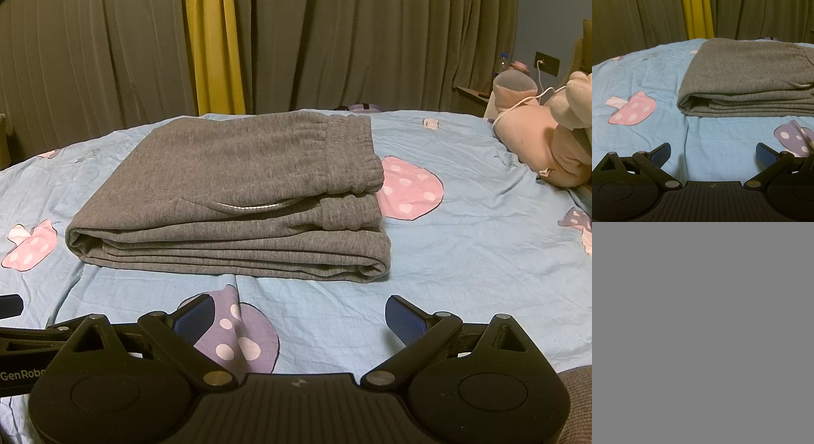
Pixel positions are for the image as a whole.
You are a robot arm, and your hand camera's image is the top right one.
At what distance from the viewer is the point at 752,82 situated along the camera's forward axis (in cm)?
19.9

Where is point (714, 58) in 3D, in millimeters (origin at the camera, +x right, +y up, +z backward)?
(24, 119, -298)

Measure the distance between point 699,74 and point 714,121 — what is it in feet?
0.328

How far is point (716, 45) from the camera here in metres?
0.326

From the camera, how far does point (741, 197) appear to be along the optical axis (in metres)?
0.051

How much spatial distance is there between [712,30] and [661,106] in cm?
99.0

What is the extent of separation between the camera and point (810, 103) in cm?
19.0

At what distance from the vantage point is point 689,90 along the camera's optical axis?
0.217 m

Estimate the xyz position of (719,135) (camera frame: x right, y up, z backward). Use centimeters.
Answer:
(2.5, -3.7, -20.7)

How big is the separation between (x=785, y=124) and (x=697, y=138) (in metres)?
0.147

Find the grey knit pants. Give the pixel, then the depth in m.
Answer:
[756, 81], 0.199 m

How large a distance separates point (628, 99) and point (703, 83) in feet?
0.603

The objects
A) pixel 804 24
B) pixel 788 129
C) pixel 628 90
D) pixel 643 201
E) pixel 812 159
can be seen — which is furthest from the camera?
pixel 804 24

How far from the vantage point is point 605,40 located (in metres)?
1.021

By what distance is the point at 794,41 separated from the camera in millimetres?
1009

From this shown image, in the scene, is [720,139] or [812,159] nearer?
[812,159]

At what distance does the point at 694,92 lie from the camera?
0.214 metres

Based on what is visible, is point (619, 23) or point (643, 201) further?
point (619, 23)
